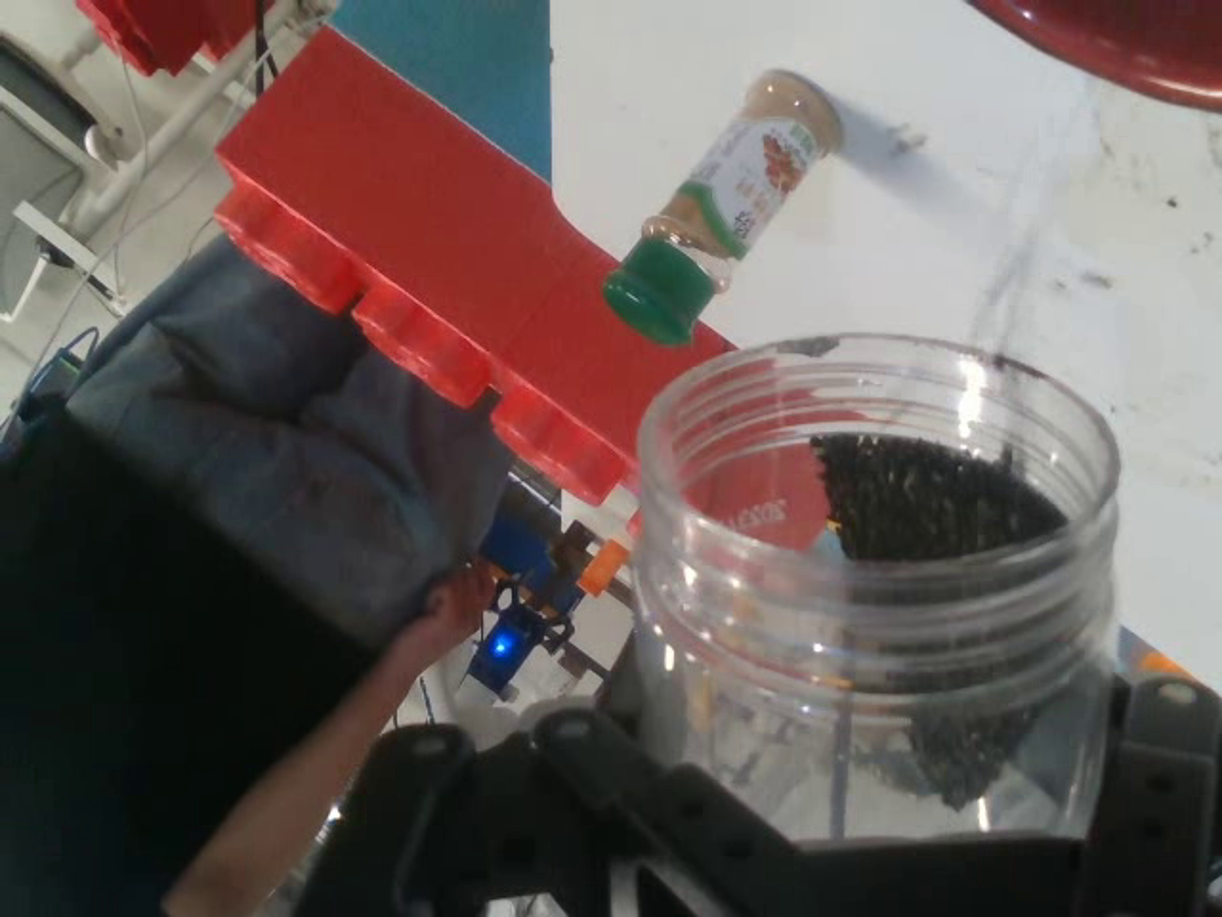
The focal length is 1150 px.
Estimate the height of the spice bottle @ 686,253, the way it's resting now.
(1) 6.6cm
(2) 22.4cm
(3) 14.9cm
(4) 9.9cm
4
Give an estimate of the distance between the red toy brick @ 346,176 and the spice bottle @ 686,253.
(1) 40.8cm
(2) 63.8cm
2
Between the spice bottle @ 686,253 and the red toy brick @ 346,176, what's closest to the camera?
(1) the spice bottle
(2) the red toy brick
1
